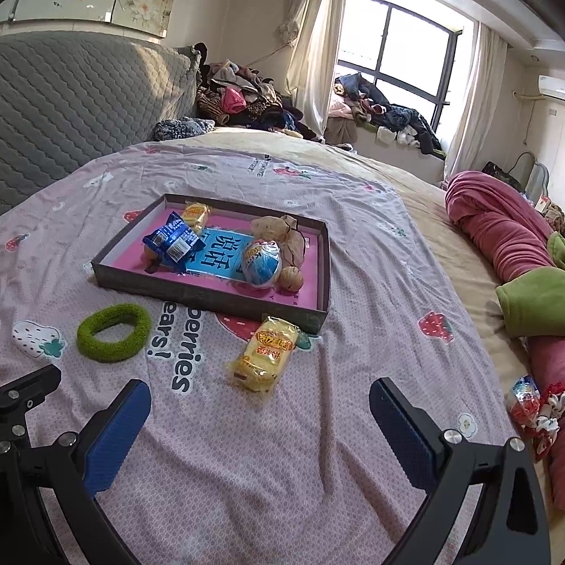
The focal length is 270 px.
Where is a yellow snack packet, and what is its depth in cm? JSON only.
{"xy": [258, 369], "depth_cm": 21.9}
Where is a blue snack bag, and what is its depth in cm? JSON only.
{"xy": [173, 242], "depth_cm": 32.5}
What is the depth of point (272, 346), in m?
0.243
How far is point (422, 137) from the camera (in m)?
1.980
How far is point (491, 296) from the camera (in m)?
0.447
